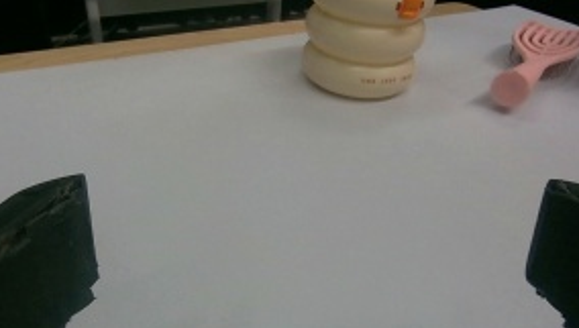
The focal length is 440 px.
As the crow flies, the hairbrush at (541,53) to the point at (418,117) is 16.4 cm.
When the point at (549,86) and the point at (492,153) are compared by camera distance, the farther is the point at (549,86).
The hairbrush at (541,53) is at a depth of 44.0 cm.
